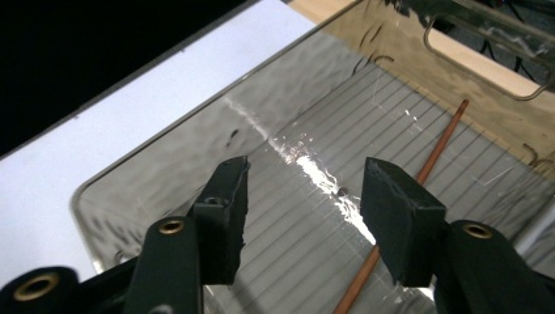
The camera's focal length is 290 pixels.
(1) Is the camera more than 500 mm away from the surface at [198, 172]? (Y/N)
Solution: N
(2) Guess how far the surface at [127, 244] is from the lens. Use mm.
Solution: Around 165 mm
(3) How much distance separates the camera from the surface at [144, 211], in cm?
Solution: Around 19.7 cm
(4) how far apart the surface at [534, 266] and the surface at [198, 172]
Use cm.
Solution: Around 22.4 cm
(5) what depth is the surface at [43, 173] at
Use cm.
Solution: Around 25.3 cm
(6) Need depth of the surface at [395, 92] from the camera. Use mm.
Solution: Around 243 mm
